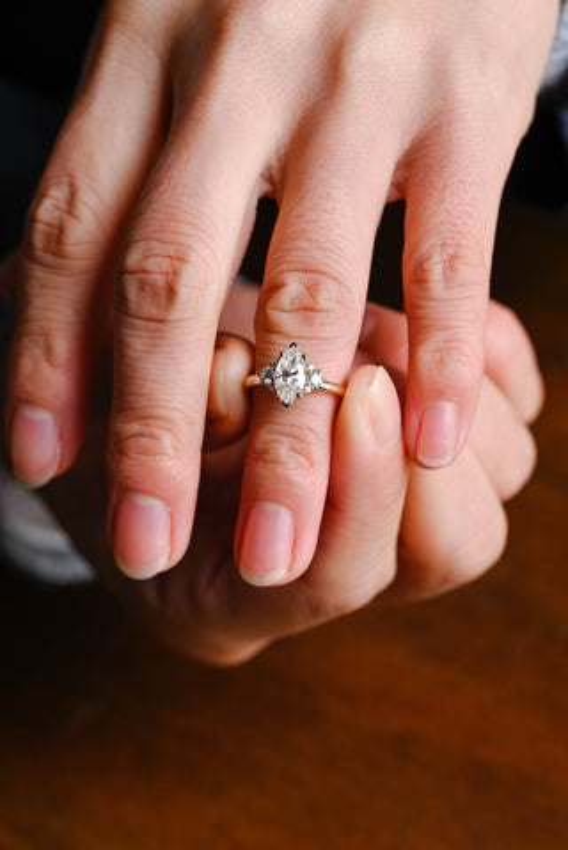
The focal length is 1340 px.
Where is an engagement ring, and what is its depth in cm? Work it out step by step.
Pixel: (291, 377)
Opposite edges: (249, 375), (343, 387)
Span in pixels = √((343 − 249)² + (387 − 375)²) = 95 px
True span ≈ 1.7 cm
Distance = focal length × true span / span in pixels = 1340 × 1.7 / 95 = 24.0 cm
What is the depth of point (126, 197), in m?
0.274
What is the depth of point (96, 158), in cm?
27.3
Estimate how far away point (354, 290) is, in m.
0.256
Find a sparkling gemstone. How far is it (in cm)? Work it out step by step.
Pixel: (290, 375)
Opposite edges: (286, 405), (293, 343)
Span in pixels = √((293 − 286)² + (405 − 343)²) = 62 px
True span ≈ 1.1 cm
Distance = focal length × true span / span in pixels = 1340 × 1.1 / 62 = 23.8 cm
